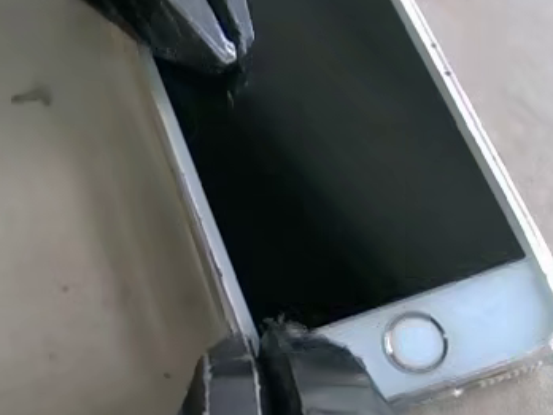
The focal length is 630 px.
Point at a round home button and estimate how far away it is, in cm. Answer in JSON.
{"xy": [417, 344], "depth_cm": 10.3}
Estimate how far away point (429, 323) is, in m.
0.10
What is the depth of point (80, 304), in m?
0.12
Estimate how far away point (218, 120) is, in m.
0.12
